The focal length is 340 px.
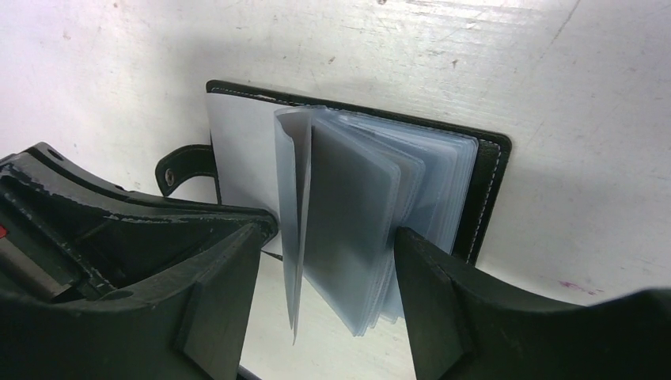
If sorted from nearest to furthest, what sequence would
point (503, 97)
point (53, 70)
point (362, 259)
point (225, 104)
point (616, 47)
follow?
point (616, 47) → point (503, 97) → point (362, 259) → point (225, 104) → point (53, 70)

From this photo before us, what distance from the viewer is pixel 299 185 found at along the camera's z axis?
15.8 centimetres

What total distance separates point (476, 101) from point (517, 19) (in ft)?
0.099

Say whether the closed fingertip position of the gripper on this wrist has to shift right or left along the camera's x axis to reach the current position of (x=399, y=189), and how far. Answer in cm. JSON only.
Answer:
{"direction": "right", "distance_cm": 2.9}

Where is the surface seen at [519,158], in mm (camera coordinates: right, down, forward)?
(72, -12, 133)

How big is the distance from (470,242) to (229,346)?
10.7 cm

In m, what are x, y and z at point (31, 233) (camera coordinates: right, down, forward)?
(-0.111, 0.016, 0.125)

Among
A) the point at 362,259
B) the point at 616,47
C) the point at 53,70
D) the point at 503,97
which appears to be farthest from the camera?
the point at 53,70

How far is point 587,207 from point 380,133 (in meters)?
0.083

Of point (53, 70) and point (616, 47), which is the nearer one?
point (616, 47)

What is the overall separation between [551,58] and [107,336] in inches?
5.64

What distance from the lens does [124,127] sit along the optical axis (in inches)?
10.19

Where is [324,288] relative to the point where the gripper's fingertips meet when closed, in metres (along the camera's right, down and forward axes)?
(-0.001, 0.032, 0.024)

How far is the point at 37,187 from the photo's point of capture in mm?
125

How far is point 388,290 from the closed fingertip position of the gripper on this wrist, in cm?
4.3

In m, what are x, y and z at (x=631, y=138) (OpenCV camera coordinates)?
(0.100, -0.017, 0.113)

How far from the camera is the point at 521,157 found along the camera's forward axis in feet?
0.433

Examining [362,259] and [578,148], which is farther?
[362,259]

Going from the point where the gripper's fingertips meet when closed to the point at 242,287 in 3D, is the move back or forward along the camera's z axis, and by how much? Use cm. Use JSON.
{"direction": "back", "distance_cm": 3.2}

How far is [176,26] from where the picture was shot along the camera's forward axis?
0.197 m

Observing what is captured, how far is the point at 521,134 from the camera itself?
129 millimetres

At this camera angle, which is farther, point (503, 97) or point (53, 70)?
point (53, 70)

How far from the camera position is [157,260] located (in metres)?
0.165

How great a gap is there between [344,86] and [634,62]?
4.07 inches

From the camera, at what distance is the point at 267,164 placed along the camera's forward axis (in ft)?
0.646

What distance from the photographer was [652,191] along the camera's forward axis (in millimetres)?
116

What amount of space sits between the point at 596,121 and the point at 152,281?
14.6cm
